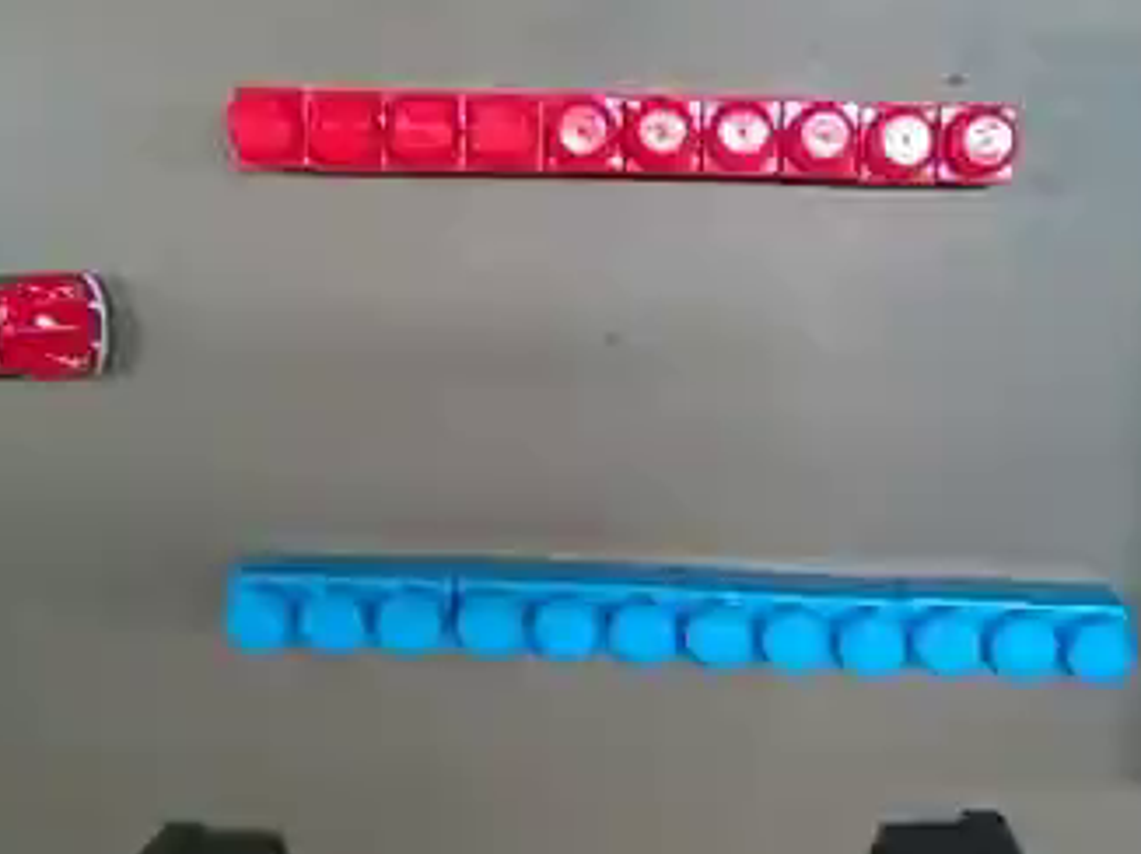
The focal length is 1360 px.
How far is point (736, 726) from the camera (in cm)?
61.1
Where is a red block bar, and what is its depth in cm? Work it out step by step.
Pixel: (362, 131)
Edges: (228, 128), (1016, 145)
Size in the image = sqrt((1016 - 228)**2 + (145 - 128)**2) = 788 px
Actual size ~ 30.6 cm
Distance = focal length * actual size / size in the image = 1360 * 30.6 / 788 = 52.8 cm
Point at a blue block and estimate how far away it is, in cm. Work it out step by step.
Pixel: (337, 603)
Edges: (229, 599), (1132, 635)
Size in the image = sqrt((1132 - 229)**2 + (635 - 599)**2) = 904 px
Actual size ~ 37.4 cm
Distance = focal length * actual size / size in the image = 1360 * 37.4 / 904 = 56.3 cm
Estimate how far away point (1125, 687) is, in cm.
60.8
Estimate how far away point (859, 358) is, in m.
0.58
